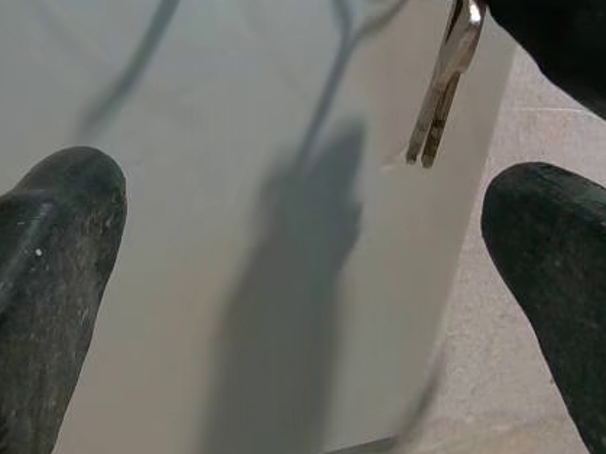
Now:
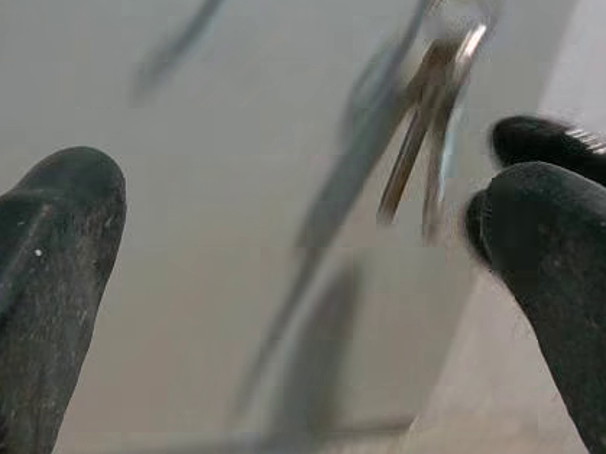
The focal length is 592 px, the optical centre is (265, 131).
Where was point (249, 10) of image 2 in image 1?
[189, 45]
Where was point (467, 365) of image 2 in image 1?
[453, 371]
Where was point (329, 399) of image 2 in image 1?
[313, 421]
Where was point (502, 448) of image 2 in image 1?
[498, 449]
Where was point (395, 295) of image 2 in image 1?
[371, 311]
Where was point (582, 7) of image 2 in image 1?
hidden
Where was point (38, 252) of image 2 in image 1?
on the gripper
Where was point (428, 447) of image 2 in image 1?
out of view
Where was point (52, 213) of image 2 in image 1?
on the gripper
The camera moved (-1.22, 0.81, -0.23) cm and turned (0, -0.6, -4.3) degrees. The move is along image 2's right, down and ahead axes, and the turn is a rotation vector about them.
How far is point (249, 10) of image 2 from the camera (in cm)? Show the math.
Match in image 1: (189, 45)
Lens distortion: small
Corrected for the turn = (189, 45) rotated by (0, 0.6, 4.3) degrees = (202, 40)
Shift in x = 202 - 249 = -47 px
Pixels from centre = 202 - 265 = -63 px
Depth = (focal length * move right - pixels from centre * move ahead) / shift = (592 * (-1.22) - (-63) * (-0.23)) / (-47) = (-722.24 - 14.49) / (-47) = -736.73 / (-47) = 15.7 cm
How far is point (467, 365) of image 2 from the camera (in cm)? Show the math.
Match in image 1: (453, 371)
Lens distortion: small
Corrected for the turn = (453, 371) rotated by (0, 0.6, 4.3) degrees = (441, 385)
Shift in x = 441 - 467 = -26 px
Pixels from centre = 441 - 265 = 176 px
Depth = (focal length * move right - pixels from centre * move ahead) / shift = (592 * (-1.22) - 176 * (-0.23)) / (-26) = (-722.24 - (-40.48)) / (-26) = -681.76 / (-26) = 26.2 cm
